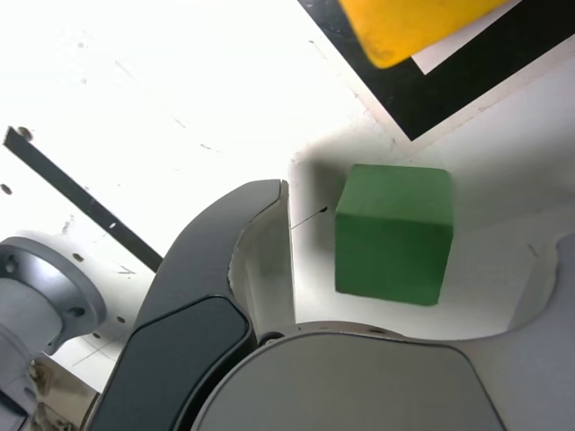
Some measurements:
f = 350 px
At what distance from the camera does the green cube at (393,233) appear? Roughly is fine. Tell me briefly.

Maybe 119 millimetres.

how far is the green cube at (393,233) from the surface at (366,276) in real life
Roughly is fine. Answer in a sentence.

My estimate is 22 millimetres.

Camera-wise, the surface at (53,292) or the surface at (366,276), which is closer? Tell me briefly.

Should be the surface at (366,276).

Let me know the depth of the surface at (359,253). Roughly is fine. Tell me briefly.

127 millimetres or so.

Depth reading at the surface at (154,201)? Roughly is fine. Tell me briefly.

Around 206 millimetres.

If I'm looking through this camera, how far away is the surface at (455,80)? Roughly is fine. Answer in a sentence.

That's 123 millimetres.

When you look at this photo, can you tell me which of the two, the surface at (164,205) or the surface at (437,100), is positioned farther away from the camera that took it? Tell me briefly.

The surface at (164,205), I'd say.

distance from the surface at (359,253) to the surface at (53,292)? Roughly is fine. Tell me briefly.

Close to 256 millimetres.

